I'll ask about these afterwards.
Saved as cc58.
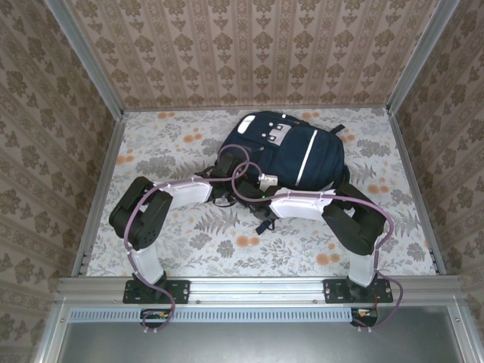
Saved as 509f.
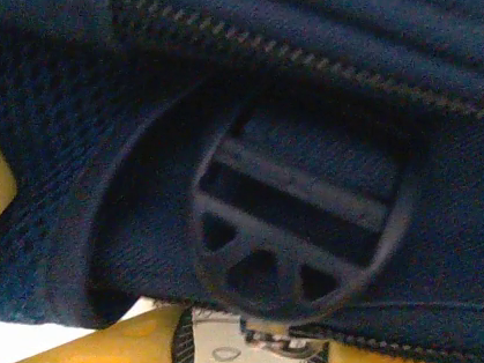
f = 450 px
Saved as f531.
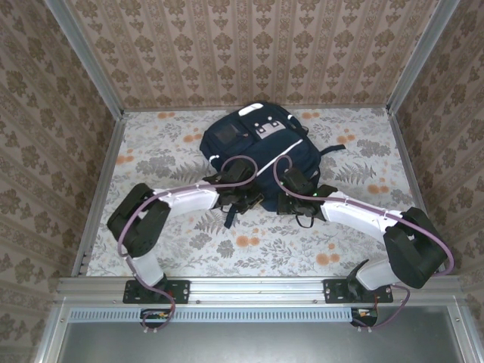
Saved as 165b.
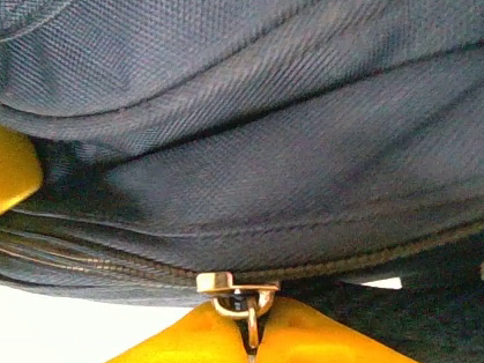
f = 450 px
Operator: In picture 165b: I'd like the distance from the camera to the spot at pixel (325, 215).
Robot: 8.2 cm.
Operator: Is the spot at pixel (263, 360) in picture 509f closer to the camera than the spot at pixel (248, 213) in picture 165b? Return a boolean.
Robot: False
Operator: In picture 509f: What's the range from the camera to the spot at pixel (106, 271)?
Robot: 6.4 cm.
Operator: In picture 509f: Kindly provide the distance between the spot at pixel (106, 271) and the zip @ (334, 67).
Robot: 4.1 cm.
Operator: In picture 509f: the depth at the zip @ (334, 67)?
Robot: 5.4 cm.
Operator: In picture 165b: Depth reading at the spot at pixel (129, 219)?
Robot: 9.3 cm.
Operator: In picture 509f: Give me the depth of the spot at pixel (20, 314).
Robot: 6.4 cm.
